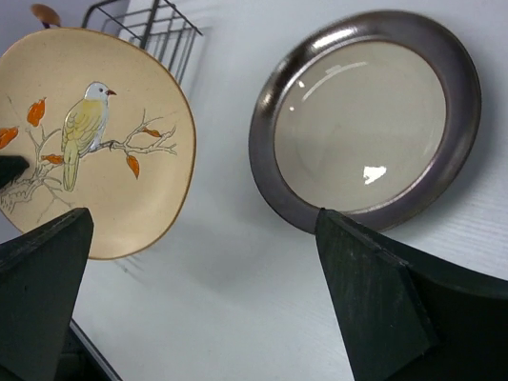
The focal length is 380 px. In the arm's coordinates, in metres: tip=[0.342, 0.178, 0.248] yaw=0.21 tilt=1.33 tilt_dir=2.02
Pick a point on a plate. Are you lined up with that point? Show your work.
Plate: at (76, 101)
Spot straight below the gripper: (412, 264)
Offset right in the image: about -0.176 m
Offset up in the image: about 0.136 m
Image right, in the arm's axes = (cos(yaw), sin(yaw)) = (cos(0.21), sin(0.21)) = (0.978, 0.208)
Image up, in the arm's axes = (-sin(yaw), cos(yaw)) = (-0.208, 0.978)
Move = offset right * image right + offset up * image up = -0.176 * (0.978, 0.208) + 0.136 * (-0.208, 0.978) = (-0.200, 0.096) m
New position = tip + move = (0.342, 0.178) + (-0.200, 0.096) = (0.142, 0.274) m
Length of the move = sqrt((-0.200)^2 + 0.096^2) = 0.222 m
Lined up (within 0.02 m)? 0.222 >= 0.02, so no
